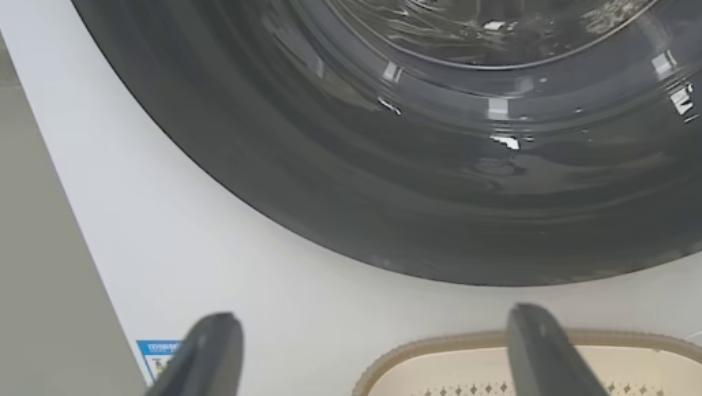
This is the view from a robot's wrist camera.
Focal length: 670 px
### What's the z-distance of the door at (123,4) from the camera? Round it. Tell me briefly.
Maybe 33 cm.

### What is the distance between the spot at pixel (32,157) and the door at (123,4), measured point to point? Round it. Tell me briefly.
72 cm

### Which is farther from the spot the photo was taken from, the spot at pixel (153,63) or the spot at pixel (32,157)? Tell me briefly.
Farther: the spot at pixel (32,157)

### I'd like the distance from the camera to the spot at pixel (630,380). Round it. Tell me briefly.
Around 50 cm.

### how far is the spot at pixel (239,14) from the spot at pixel (663,148) in real life
Round it. Tell me briefly.
24 cm or so.

### Could you work out the distance between the spot at pixel (143,239) and the spot at pixel (630,380)? Round it. Tell me briefly.
Best guess: 37 cm.

### What's farther from the viewpoint: the spot at pixel (239,14) or the spot at pixel (143,239)? Tell me briefly.
The more distant is the spot at pixel (143,239).

